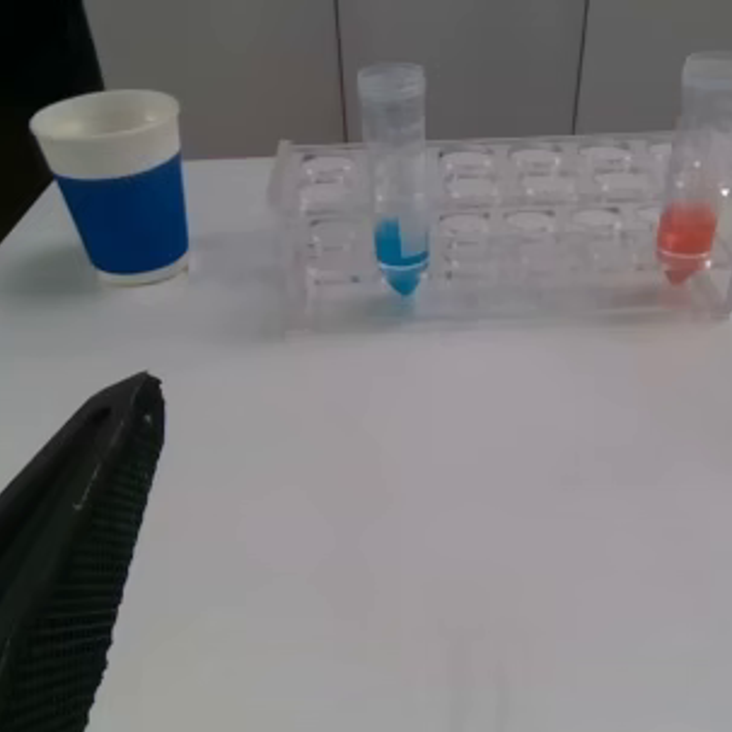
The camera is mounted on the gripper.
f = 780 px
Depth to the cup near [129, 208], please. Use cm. 43.0 cm
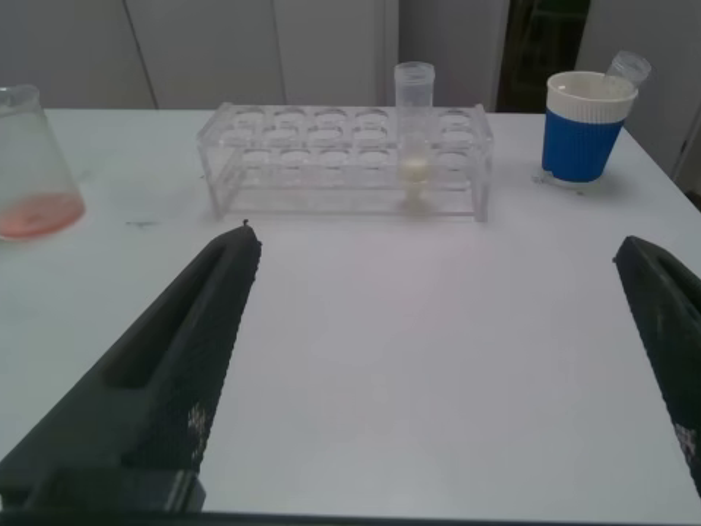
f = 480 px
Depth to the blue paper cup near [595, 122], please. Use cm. 40.7 cm
